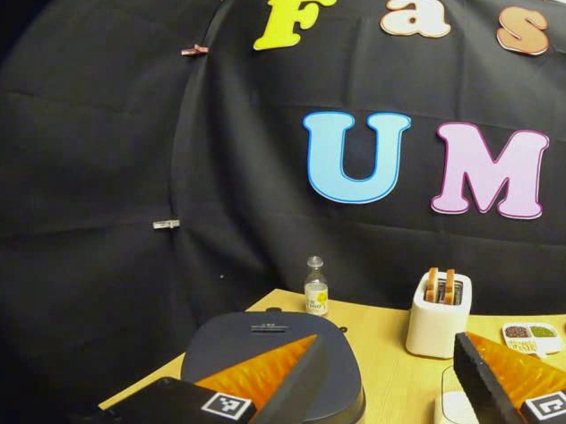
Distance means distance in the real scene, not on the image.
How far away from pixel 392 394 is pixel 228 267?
2.437 feet

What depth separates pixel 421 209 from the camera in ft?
2.453

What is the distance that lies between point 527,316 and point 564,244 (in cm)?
29.0

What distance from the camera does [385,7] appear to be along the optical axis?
2.371 ft

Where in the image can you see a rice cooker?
(271, 345)

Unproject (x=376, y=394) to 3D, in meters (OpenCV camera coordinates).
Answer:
(0.137, 0.400, 0.424)

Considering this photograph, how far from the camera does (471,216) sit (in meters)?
0.683

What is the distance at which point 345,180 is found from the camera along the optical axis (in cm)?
83.8

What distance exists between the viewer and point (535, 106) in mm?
546

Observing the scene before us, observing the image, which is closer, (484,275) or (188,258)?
(484,275)

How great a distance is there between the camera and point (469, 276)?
0.697 meters

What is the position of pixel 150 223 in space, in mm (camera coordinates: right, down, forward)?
(-488, 45, 957)

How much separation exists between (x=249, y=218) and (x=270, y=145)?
287 millimetres

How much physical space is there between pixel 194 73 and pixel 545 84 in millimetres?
1282

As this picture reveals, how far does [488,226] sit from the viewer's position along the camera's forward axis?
662 mm

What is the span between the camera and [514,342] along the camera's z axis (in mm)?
451

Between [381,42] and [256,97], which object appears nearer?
[381,42]
